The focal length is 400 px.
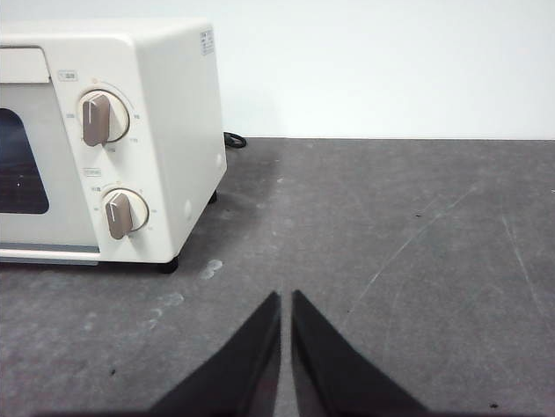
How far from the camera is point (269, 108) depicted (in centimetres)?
69.4

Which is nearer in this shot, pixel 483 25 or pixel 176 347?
pixel 176 347

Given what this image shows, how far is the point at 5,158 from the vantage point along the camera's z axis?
1.026ft

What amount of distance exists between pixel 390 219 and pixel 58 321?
1.100 ft

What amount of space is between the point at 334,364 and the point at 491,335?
0.876 feet

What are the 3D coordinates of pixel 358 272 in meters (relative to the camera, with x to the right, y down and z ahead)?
(0.074, 0.059, 0.363)

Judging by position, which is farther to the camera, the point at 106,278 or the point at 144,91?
the point at 106,278

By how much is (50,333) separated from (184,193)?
14.9 centimetres

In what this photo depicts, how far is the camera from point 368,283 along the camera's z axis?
0.348 m

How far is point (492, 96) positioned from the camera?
2.130ft

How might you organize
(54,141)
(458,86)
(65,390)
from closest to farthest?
(65,390) < (54,141) < (458,86)

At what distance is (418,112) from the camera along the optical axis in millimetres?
673

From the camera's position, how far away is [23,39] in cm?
26.3

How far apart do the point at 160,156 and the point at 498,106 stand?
593 millimetres

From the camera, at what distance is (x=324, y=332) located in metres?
0.092

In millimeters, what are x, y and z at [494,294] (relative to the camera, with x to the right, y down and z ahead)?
(183, 72, 332)

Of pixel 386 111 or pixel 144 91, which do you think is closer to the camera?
pixel 144 91

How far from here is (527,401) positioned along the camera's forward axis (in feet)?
0.800

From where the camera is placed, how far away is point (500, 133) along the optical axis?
677mm

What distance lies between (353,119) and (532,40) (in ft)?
0.959

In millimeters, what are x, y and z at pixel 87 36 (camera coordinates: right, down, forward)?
(-122, -110, 257)

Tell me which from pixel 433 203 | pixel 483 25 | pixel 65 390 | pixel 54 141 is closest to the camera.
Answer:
pixel 65 390

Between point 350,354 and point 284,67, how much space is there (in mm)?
633
